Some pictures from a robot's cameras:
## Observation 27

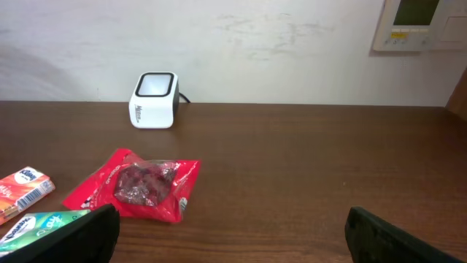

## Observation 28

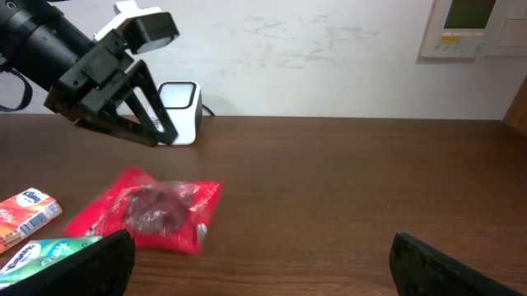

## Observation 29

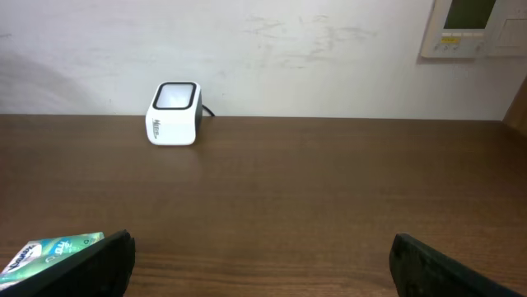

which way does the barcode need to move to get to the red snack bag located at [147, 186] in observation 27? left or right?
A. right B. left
A

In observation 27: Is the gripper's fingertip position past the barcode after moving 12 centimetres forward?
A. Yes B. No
B

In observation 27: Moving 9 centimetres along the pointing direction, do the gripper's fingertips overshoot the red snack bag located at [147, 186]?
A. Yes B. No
B

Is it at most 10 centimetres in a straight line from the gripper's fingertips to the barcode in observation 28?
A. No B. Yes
A

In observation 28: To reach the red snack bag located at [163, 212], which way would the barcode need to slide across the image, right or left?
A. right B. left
A

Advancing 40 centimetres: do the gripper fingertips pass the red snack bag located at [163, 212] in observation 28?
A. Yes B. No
A

